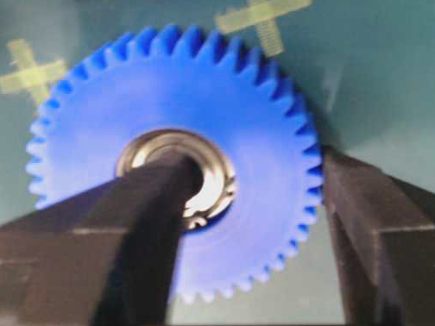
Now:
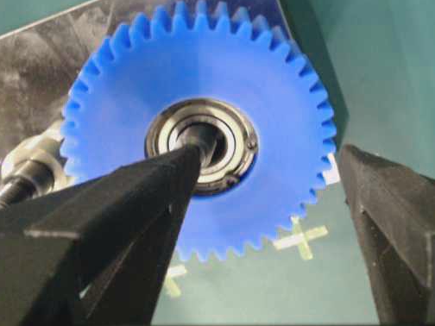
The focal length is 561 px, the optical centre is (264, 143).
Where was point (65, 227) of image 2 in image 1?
on the gripper
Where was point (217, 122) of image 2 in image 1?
moved
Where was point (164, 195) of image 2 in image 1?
on the gripper
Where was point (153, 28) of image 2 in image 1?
moved
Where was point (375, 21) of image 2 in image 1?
out of view
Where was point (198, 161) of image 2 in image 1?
moved
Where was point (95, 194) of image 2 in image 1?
on the gripper
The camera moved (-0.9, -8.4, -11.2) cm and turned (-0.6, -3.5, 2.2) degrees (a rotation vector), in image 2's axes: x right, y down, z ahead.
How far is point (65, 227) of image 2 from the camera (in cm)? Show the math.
Match in image 1: it moves with the camera, so can't triangulate
Depth by eye ≈ 9.3 cm
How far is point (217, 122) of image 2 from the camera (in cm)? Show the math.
Match in image 1: it moved, so can't triangulate
Depth by eye ≈ 17.3 cm
